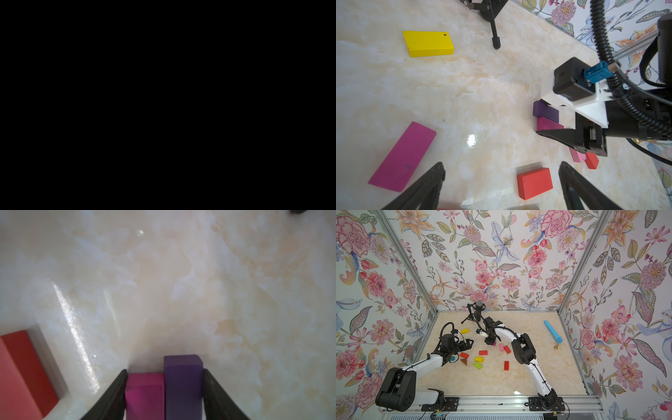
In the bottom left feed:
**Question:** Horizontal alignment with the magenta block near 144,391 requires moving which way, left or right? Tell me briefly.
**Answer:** In this image, the magenta block near 144,391 sits on the gripper's left.

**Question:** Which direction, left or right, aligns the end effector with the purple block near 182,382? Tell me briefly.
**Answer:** Relative to the end effector, the purple block near 182,382 falls on the right.

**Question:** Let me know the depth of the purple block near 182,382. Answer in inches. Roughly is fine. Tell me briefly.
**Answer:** The camera sees the purple block near 182,382 at a depth of 3 in.

